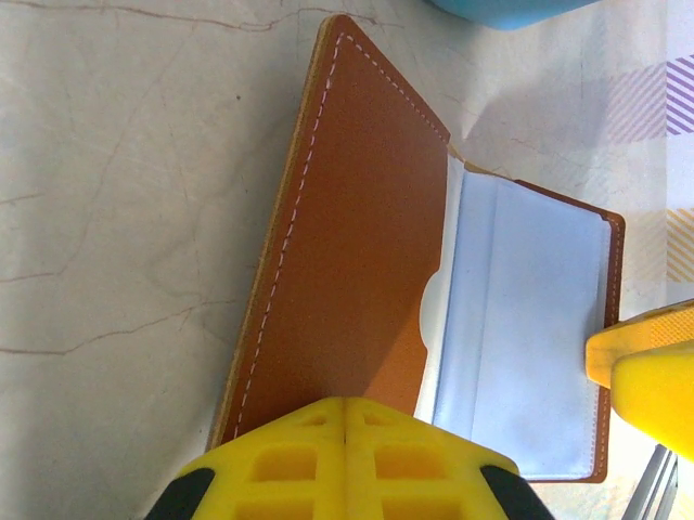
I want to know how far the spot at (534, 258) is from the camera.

14.7 cm from the camera.

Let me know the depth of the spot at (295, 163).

Its depth is about 8.2 cm.

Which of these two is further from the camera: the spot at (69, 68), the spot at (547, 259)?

I'd go with the spot at (547, 259).

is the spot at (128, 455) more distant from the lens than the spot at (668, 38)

no

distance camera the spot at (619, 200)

Approximately 30.6 cm.

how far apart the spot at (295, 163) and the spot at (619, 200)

Around 30.9 cm.

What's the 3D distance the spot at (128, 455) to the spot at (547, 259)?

About 13.7 cm.

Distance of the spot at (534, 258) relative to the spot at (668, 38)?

I'd say 47.9 cm.

